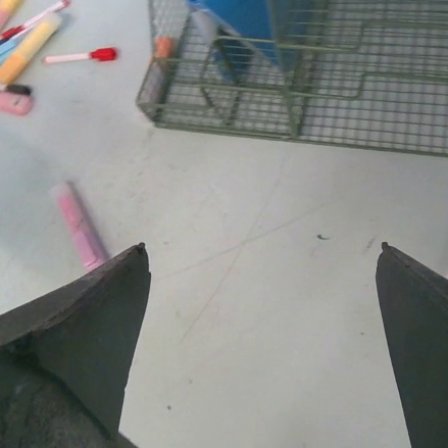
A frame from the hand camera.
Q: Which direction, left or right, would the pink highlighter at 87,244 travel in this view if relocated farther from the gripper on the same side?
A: left
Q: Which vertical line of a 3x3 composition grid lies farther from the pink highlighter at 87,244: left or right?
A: right
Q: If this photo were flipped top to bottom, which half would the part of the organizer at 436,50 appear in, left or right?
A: right
